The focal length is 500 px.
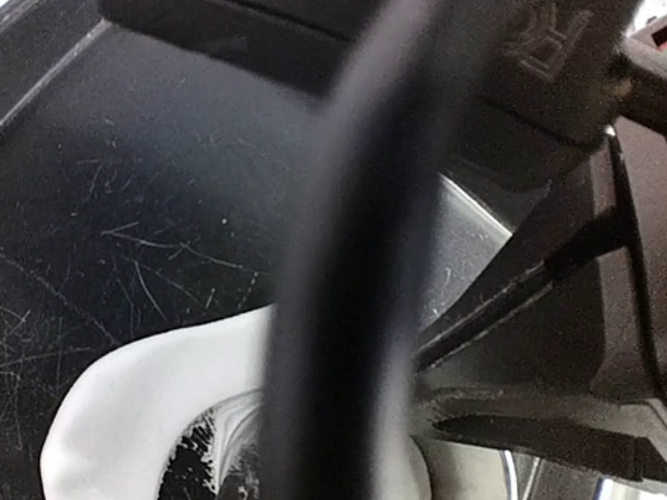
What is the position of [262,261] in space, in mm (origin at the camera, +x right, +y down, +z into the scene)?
(-20, 3, 139)

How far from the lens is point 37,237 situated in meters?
0.11

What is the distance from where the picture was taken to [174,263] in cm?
12.7

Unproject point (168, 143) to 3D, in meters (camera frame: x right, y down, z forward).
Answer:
(-0.047, -0.031, 0.136)

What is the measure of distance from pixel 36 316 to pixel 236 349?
0.05 m

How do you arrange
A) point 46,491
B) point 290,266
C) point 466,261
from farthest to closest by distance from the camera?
point 466,261 → point 290,266 → point 46,491

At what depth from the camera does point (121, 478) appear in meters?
0.10

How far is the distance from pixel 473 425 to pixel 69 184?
115mm

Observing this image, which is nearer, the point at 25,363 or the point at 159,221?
the point at 25,363

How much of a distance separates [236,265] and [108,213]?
0.04 metres

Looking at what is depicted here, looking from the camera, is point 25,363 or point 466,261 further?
point 466,261

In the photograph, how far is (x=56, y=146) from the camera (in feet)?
0.39

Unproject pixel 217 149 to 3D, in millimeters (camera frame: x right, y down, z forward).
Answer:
(-34, -30, 143)

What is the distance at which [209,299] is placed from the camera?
129 millimetres

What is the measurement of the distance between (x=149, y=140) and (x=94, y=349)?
6.1 cm

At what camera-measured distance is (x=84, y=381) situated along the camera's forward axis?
0.10m

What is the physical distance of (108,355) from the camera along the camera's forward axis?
0.361 feet

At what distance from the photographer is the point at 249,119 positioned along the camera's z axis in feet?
0.49

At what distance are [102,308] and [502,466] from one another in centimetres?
11.9

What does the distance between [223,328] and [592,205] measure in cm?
9.1

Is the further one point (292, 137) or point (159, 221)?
point (292, 137)

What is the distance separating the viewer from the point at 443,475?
0.14m

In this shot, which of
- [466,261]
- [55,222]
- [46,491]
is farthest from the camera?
[466,261]
